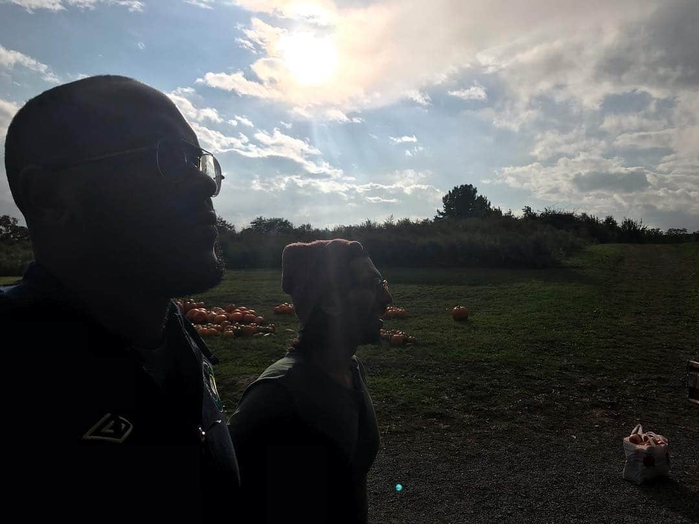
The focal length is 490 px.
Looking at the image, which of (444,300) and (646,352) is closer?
(646,352)

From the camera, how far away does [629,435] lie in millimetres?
6188

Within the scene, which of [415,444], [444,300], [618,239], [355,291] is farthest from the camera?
[618,239]

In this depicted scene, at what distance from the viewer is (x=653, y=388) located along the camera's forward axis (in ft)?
27.0

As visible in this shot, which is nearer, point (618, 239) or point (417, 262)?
point (417, 262)

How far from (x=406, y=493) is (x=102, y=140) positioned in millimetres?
4782

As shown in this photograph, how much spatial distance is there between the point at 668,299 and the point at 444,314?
690 centimetres

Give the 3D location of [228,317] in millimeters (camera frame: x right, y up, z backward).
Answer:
(-3042, -1411, -12430)

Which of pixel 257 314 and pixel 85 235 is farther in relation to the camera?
pixel 257 314

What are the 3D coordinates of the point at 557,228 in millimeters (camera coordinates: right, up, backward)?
(14963, 2397, -35469)

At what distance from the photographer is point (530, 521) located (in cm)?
460

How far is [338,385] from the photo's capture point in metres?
2.51

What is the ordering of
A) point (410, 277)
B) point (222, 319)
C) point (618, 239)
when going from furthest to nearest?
1. point (618, 239)
2. point (410, 277)
3. point (222, 319)

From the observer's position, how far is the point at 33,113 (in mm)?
1453

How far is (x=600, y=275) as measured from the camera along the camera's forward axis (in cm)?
1847

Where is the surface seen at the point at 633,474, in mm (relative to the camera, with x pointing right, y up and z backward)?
(3073, -2297, -5328)

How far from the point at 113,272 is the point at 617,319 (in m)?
13.5

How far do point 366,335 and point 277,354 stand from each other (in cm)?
726

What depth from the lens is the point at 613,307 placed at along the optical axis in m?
13.7

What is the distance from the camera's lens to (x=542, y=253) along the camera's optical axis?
22.5 metres

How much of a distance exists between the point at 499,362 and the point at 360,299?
7.45 m

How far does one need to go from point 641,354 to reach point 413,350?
4.56 metres

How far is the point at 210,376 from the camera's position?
2.02 meters
